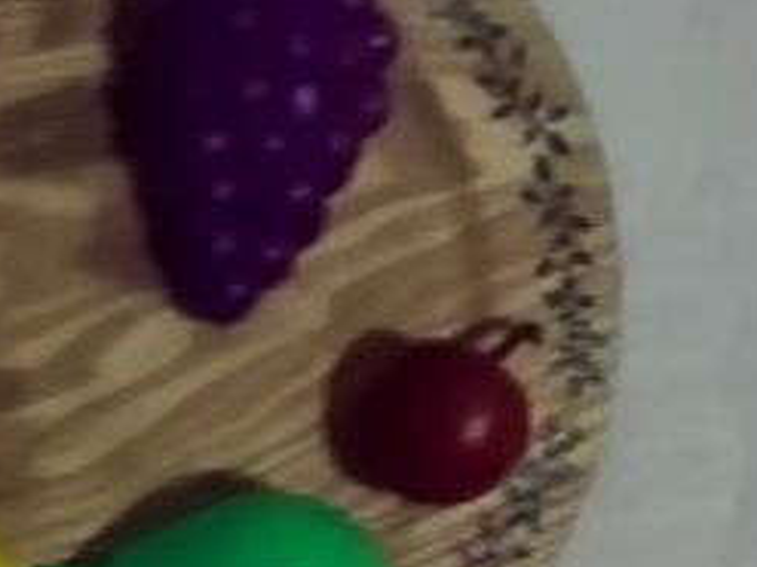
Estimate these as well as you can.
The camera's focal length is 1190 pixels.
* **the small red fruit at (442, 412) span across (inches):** 2
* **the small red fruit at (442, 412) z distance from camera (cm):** 35
